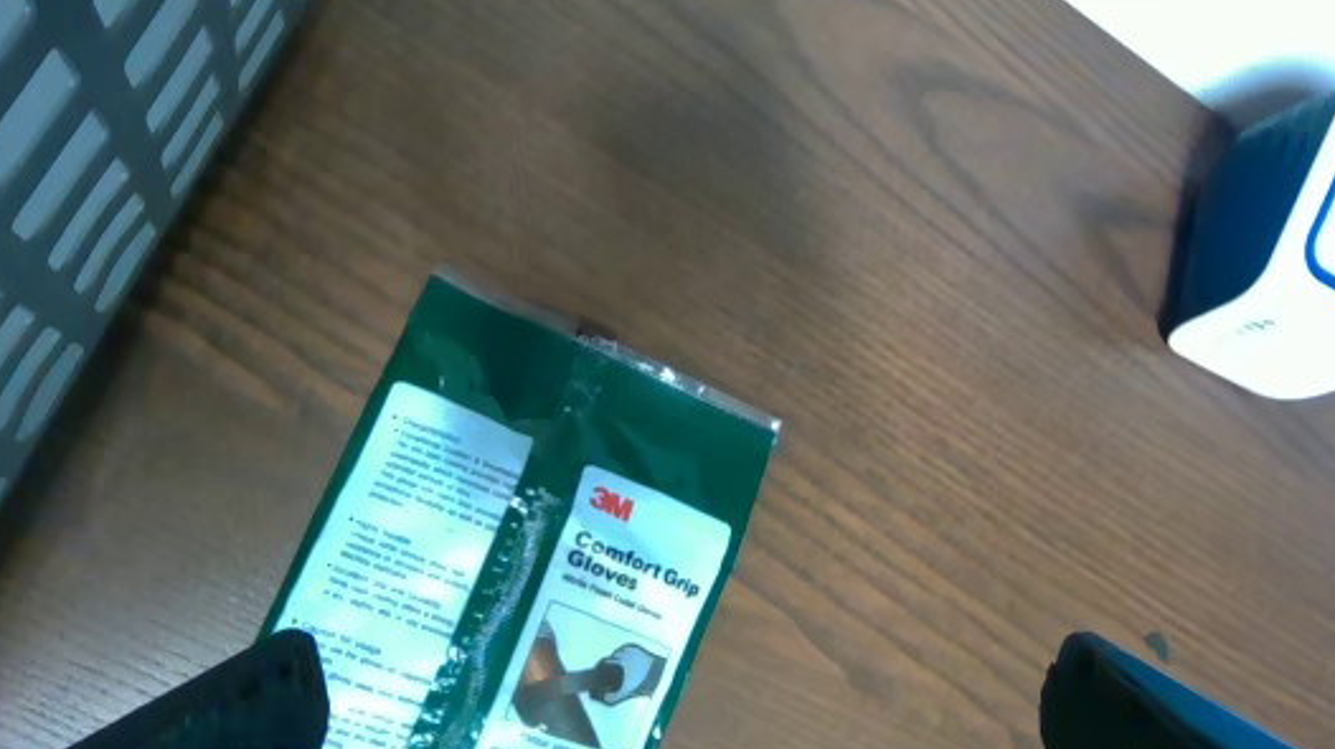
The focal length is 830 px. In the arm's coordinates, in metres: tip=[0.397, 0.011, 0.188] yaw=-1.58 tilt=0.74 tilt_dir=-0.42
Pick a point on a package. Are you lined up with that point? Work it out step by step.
Package: at (511, 567)
Spot straight below the gripper: (479, 601)
Error right in the picture ~ 0.010 m
Error up in the picture ~ 0.011 m
Picture right, in the arm's axes = (cos(yaw), sin(yaw)) = (cos(-1.58), sin(-1.58)) = (-0.009, -1.000)
Picture up, in the arm's axes = (-sin(yaw), cos(yaw)) = (1.000, -0.009)
Move = error right * picture right + error up * picture up = 0.010 * (-0.009, -1.000) + 0.011 * (1.000, -0.009) = (0.011, -0.010) m
New position = tip + move = (0.397, 0.011) + (0.011, -0.010) = (0.408, 0.001) m
Length of the move = sqrt(0.011**2 + (-0.010)**2) = 0.015 m
Lined up (within 0.02 m)? 0.015 < 0.02, so yes
